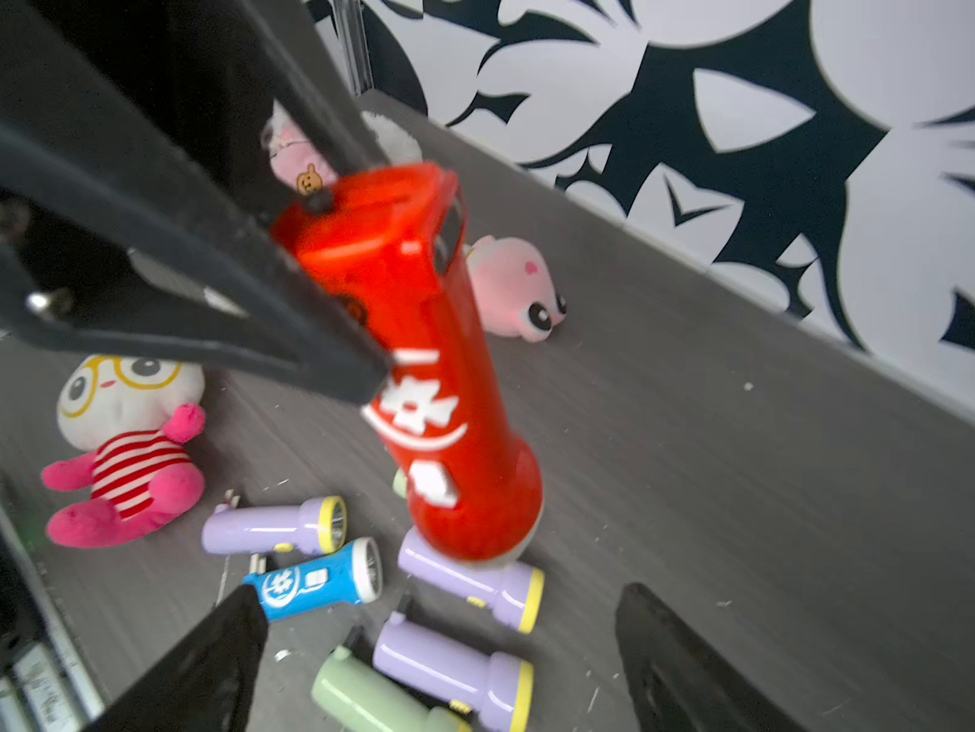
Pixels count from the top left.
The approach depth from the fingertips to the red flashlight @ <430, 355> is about 12 millimetres.
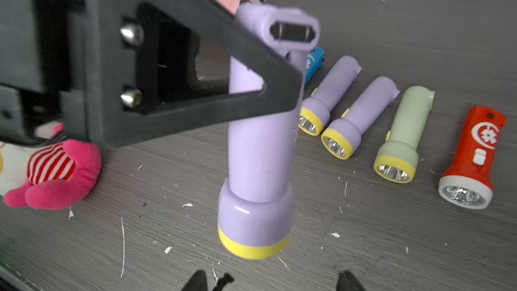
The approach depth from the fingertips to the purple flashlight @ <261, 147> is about 24 millimetres.
